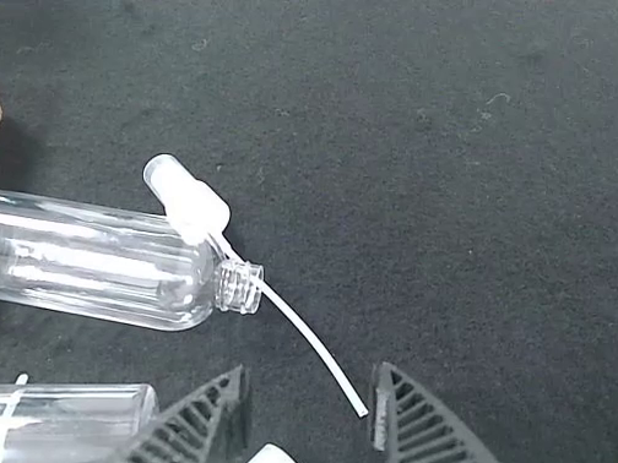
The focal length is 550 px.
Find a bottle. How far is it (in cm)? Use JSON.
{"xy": [76, 257], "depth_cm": 20.1}
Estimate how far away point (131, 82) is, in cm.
30.1
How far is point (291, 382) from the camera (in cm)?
20.4
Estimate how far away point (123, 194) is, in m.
0.26
